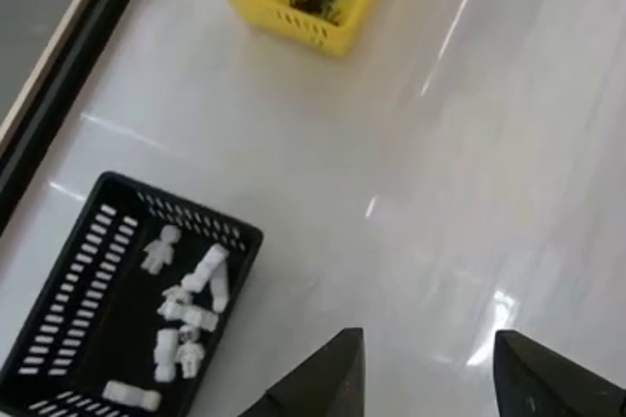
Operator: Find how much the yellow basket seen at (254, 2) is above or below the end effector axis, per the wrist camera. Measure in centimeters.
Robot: 10.4 up
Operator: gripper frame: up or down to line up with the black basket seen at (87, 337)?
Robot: down
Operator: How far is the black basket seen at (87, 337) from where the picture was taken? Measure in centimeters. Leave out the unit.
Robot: 35.1
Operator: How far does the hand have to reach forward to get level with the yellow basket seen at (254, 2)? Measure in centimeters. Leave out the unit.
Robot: 31.0
